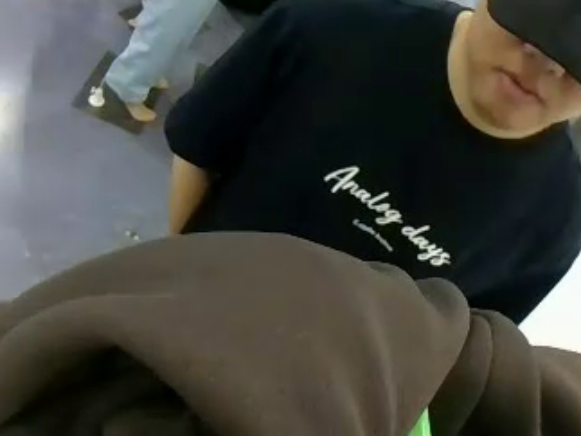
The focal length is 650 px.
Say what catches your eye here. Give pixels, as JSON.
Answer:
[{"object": "brown garment", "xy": [258, 368]}]

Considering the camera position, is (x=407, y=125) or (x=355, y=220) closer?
(x=407, y=125)

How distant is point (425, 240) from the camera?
0.631m

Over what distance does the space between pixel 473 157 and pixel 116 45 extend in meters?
2.328

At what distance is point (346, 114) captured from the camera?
1.978 feet

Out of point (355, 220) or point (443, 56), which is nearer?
point (443, 56)

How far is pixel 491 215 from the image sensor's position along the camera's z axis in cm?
61.5

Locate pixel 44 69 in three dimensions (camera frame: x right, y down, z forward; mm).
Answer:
(-960, -569, 2368)

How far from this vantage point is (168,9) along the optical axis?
6.594 ft

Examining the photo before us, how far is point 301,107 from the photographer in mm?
621

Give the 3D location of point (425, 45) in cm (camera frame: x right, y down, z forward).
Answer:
(11.9, -15.7, 57.0)

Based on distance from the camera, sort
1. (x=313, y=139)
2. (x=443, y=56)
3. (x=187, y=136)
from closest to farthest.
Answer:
(x=443, y=56) < (x=313, y=139) < (x=187, y=136)

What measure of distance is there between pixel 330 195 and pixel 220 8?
2735 millimetres

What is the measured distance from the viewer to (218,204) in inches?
28.59

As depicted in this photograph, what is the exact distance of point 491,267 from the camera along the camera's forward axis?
64.9cm

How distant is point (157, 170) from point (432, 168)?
1819 millimetres

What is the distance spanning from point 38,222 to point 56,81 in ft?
2.214

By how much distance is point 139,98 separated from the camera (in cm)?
233.0
